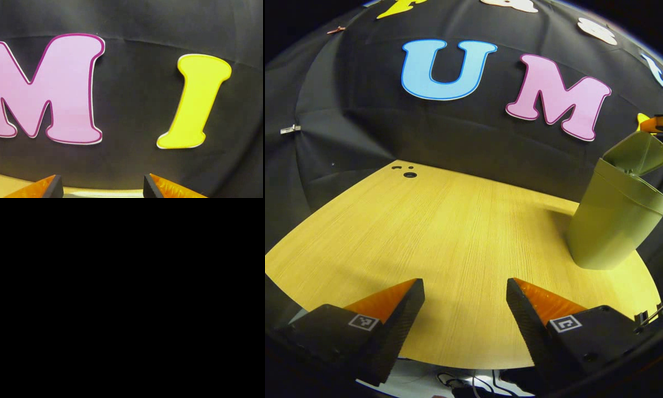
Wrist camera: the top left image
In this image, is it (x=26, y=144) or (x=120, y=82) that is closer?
(x=120, y=82)

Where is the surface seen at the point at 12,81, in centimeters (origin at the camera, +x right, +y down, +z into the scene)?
(-27.6, -5.1, 31.6)

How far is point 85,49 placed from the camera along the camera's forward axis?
320 mm

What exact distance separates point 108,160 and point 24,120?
0.869ft

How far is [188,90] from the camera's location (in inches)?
14.94

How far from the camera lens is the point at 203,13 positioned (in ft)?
1.067

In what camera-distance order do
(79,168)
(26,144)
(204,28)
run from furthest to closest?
1. (79,168)
2. (26,144)
3. (204,28)

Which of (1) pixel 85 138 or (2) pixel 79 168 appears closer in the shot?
(1) pixel 85 138

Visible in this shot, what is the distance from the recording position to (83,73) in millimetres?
338

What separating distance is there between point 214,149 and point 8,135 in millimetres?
649

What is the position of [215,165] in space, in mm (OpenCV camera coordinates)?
(327, 268, 521)

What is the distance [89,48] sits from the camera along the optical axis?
0.320m

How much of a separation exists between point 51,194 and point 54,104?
29.4 centimetres

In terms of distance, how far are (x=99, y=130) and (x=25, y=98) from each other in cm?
20.5

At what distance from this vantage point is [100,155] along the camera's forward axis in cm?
43.3

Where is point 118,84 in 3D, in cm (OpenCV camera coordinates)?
(-2.7, -3.5, 35.8)

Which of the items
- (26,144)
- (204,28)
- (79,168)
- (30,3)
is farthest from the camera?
(79,168)

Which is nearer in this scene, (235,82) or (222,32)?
(222,32)

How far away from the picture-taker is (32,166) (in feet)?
1.461

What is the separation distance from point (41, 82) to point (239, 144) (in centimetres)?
66.6

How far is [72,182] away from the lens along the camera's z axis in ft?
1.636

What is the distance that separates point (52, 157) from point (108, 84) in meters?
0.303

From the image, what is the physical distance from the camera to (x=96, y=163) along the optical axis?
44.5cm
